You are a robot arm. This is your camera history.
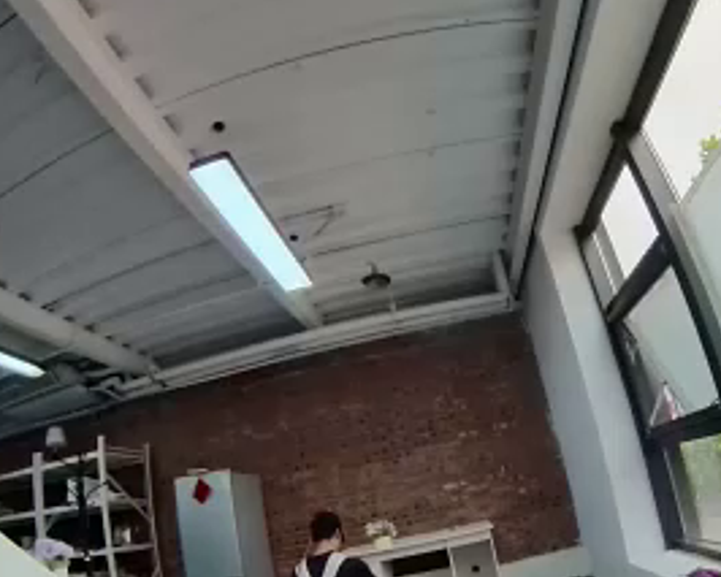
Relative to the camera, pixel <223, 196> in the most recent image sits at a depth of one hundred ninety-three centimetres.
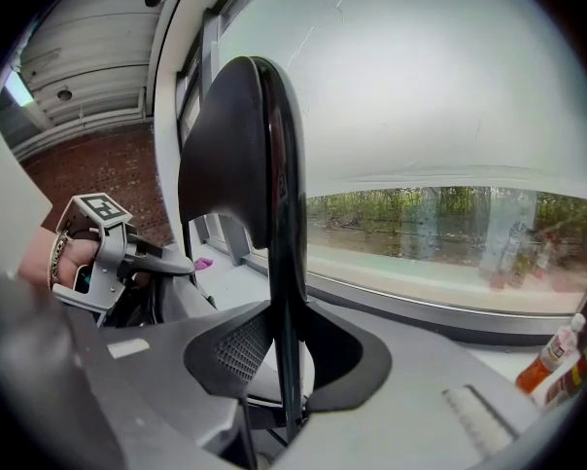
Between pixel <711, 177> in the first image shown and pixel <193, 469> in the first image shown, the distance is four hundred twenty-one centimetres.
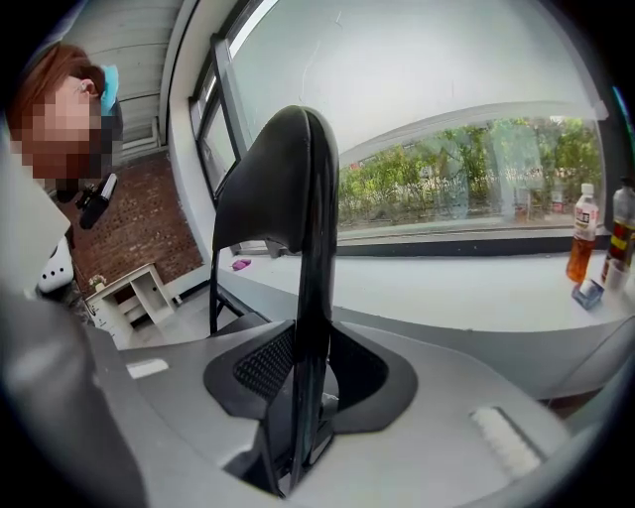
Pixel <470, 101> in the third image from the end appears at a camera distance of two hundred one centimetres.
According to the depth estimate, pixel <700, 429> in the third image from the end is one hundred thirty-one centimetres from the camera.
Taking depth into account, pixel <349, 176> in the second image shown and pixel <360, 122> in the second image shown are fifteen centimetres apart.
